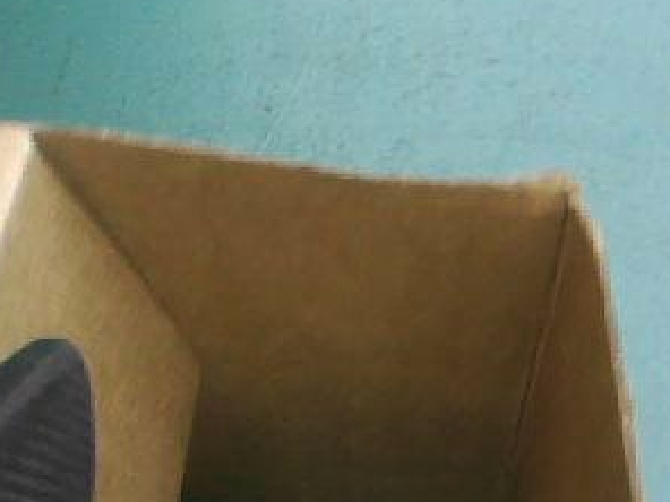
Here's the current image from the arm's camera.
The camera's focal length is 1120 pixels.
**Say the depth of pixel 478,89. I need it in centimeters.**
roughly 41.3cm

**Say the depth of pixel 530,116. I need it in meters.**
roughly 0.408m

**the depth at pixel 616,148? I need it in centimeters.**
roughly 40.3cm

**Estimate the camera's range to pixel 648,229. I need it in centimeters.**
roughly 39.1cm

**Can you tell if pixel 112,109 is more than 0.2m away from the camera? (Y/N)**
Y

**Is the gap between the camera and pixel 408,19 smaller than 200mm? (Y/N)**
N

